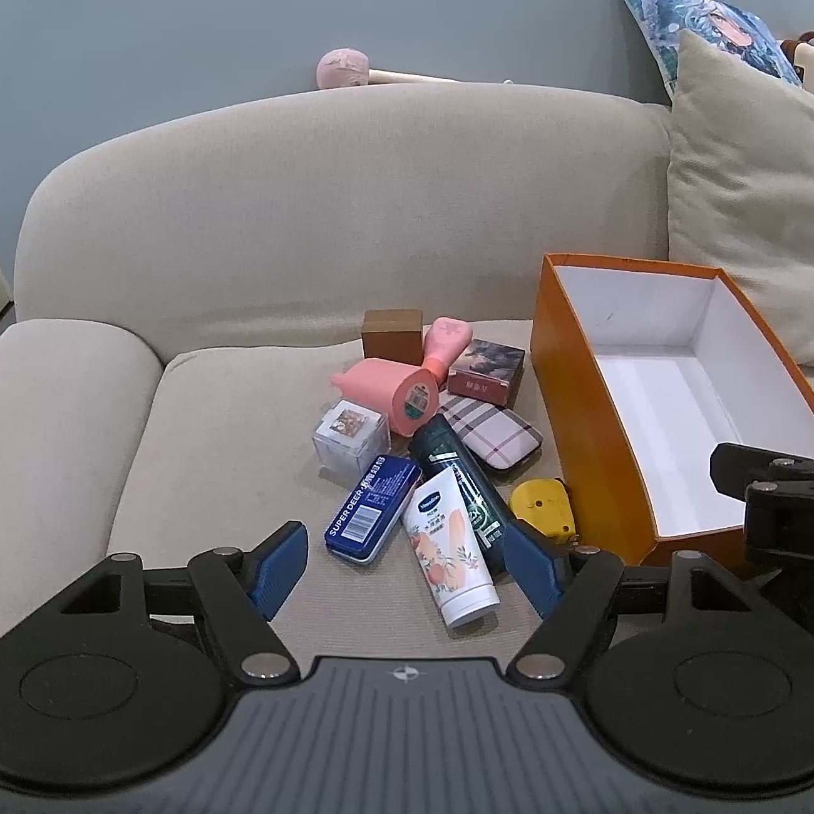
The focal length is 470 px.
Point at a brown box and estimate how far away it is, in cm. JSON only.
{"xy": [394, 337], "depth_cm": 42.5}
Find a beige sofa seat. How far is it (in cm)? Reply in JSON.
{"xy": [215, 439], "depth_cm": 41.4}
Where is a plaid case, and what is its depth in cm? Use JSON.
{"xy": [491, 432], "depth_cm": 39.1}
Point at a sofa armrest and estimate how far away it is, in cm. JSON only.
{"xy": [27, 401], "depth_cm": 37.5}
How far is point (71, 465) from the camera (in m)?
0.37
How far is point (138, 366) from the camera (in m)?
0.51
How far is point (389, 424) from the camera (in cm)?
37.9
